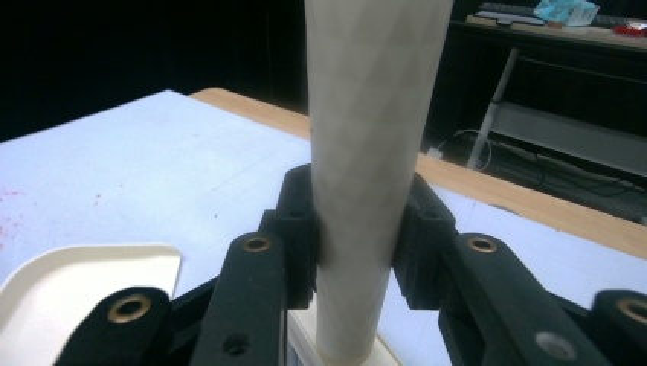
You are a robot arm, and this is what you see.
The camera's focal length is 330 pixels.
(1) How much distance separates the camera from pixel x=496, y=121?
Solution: 1452 millimeters
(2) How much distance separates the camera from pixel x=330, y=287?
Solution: 96 millimeters
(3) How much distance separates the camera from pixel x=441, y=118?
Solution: 1664 millimeters
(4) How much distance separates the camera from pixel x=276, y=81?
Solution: 1428 millimeters
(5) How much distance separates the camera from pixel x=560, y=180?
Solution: 1623 millimeters
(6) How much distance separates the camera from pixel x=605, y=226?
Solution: 365 millimeters
